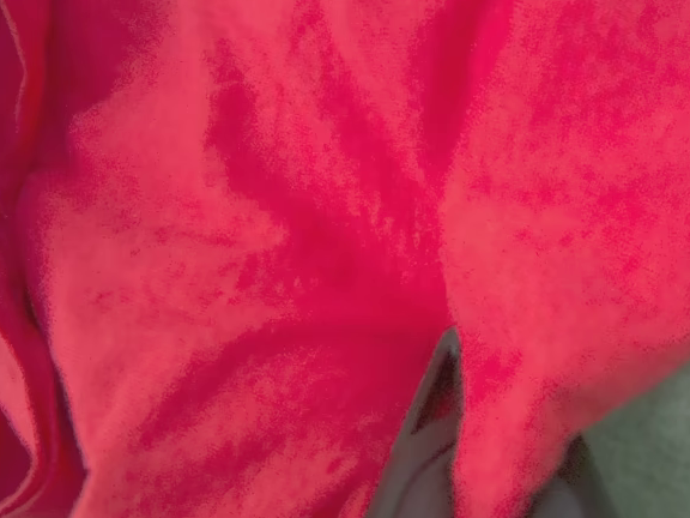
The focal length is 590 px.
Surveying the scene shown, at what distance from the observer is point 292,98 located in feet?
0.373

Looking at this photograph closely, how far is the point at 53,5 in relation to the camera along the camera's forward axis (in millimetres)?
155

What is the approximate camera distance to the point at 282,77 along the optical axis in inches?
4.56

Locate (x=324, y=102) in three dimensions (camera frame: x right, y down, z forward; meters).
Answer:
(-0.003, -0.027, 0.109)

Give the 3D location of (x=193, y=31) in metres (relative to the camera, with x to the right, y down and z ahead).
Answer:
(-0.029, -0.045, 0.129)

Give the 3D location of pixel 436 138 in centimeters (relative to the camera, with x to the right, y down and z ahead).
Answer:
(1.5, -1.9, 9.6)

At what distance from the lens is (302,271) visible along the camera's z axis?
110mm

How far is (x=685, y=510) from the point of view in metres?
0.078

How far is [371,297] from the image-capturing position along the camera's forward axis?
10.6 centimetres

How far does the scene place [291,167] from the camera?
0.378ft

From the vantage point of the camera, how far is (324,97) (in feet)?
0.358

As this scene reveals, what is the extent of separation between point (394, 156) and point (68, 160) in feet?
0.271

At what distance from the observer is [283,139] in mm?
117
